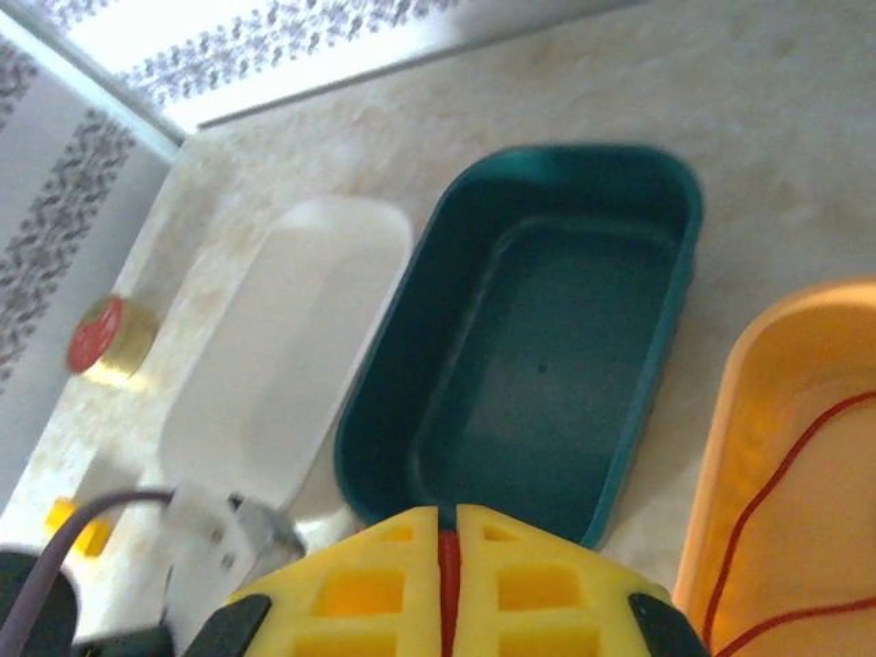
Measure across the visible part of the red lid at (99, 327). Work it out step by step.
Physical size: about 9.1 cm
Edge pixels: (72, 369), (119, 297)
Size in the image = sqrt((119 - 72)^2 + (369 - 297)^2) = 86 px
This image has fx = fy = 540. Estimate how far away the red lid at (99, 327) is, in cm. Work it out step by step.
Depth = focal length * physical size / size in the image = 540 * 9.1 / 86 = 57.1 cm
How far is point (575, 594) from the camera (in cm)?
6.6
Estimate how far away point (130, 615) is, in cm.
43.6
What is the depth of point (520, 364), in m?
0.348
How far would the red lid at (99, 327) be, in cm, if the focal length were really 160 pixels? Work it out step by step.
Depth = focal length * physical size / size in the image = 160 * 9.1 / 86 = 16.9 cm
